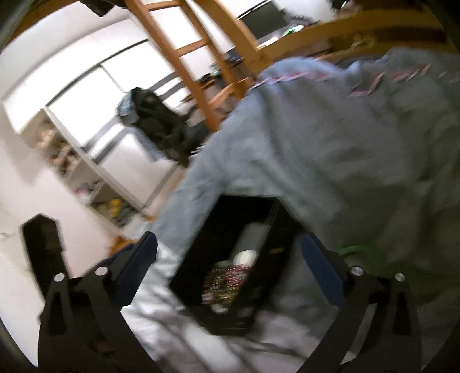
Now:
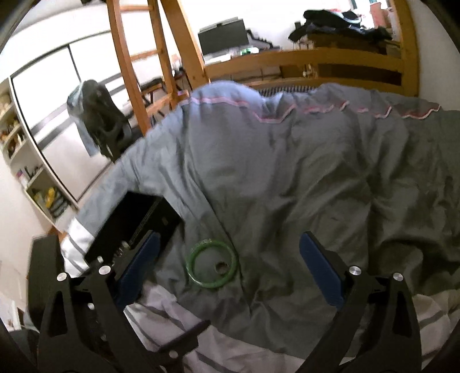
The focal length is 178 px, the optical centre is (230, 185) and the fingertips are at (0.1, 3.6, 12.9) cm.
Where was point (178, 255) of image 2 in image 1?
[308, 273]
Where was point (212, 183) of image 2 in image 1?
[339, 170]
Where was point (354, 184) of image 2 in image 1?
out of view
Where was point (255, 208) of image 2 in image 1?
[406, 197]
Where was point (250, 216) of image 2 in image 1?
[401, 208]
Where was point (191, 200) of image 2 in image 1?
[314, 197]
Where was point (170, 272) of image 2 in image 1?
[299, 296]
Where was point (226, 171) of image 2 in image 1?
[352, 154]
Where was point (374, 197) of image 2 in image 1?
out of view
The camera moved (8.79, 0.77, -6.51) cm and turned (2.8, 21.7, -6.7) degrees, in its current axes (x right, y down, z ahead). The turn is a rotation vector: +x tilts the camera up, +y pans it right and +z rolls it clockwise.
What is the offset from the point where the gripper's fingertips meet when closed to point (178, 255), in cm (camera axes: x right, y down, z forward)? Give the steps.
Same point in image 1: (308, 273)
Lens distortion: too large to triangulate
Depth ≈ 25.3 cm
Right of the camera ≈ -7.9 cm
Down from the camera ≈ 10.8 cm
From the fingertips = (right, down, depth) − fingertips = (-7.9, 10.8, 25.3) − (0.1, 3.6, 12.9) = (-8.0, 7.2, 12.4) cm
Would the fingertips close on that exact spot? no
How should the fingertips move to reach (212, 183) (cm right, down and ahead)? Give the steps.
Same point in image 1: (339, 170)
Lens distortion: too large to triangulate
Depth ≈ 30.5 cm
Right of the camera = (x − centre x) × depth / focal length = (212 − 230) × 30.5 / 178 = -3.1 cm
Down from the camera = (y − centre y) × depth / focal length = (183 − 185) × 30.5 / 178 = -0.3 cm
From the fingertips = (right, down, depth) − fingertips = (-3.1, -0.3, 30.5) − (0.1, 3.6, 12.9) = (-3.2, -3.9, 17.6) cm
Would the fingertips close on that exact spot? no
